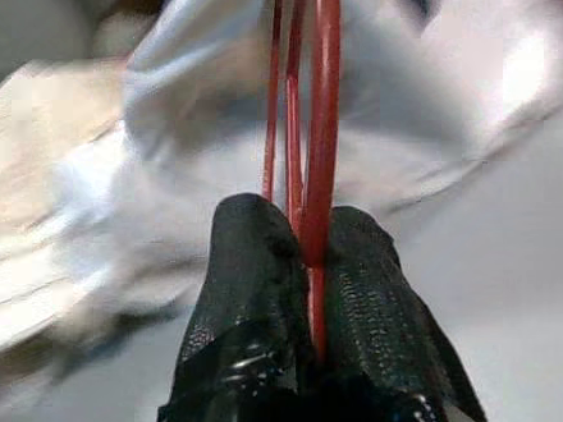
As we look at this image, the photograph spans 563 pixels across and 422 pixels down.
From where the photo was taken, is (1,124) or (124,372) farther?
(1,124)

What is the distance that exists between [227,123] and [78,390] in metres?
0.168

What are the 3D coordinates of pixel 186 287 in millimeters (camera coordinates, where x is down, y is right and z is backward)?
(43, -54, -292)

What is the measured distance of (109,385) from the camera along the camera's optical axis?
0.907 feet

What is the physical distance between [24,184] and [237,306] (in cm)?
34.0

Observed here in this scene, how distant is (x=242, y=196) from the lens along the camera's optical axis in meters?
0.086

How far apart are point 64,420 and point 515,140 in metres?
0.271

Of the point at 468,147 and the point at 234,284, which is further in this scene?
the point at 468,147

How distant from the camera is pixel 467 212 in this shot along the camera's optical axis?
0.778ft

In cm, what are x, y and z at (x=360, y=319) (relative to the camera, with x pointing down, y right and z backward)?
(1.3, 1.0, -6.4)

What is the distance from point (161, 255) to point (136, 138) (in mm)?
64

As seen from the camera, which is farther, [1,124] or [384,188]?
[1,124]

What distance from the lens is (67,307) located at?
26.2 cm

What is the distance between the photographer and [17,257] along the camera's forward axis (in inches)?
11.77

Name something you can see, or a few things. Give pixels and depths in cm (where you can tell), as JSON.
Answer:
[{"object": "red wire hanger", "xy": [320, 92]}, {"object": "blurred white garment", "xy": [233, 92], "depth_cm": 24.8}]

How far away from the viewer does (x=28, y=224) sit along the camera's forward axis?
0.327m

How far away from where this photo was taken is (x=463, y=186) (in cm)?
24.9

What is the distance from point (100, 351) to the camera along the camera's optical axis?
0.302 m
